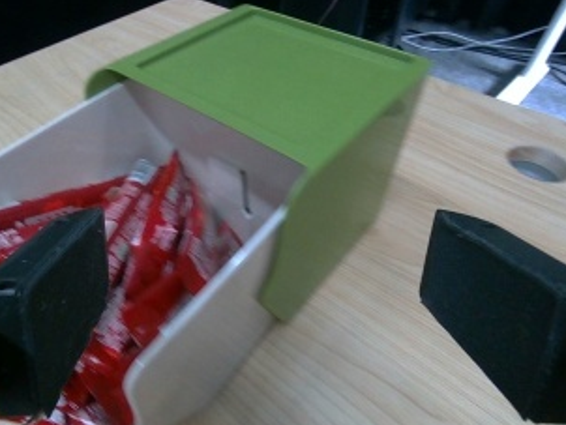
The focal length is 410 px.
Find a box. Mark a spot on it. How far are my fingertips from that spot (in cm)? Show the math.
Where the fingertips would meet: at (256, 236), depth ≈ 11.2 cm
Box: at (276, 98), depth ≈ 20.6 cm
Ahead = object depth - fingertip depth = 20.6 - 11.2 = 9.4 cm
Right of the fingertips ≈ 1.8 cm
Down from the fingertips ≈ -6.5 cm
Total distance = √(ahead² + right² + down²) = √(9.4² + 1.8² + (-6.5)²) = 11.6 cm
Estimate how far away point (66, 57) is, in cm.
52.2
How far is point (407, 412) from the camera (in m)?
0.218
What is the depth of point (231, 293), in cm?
16.1
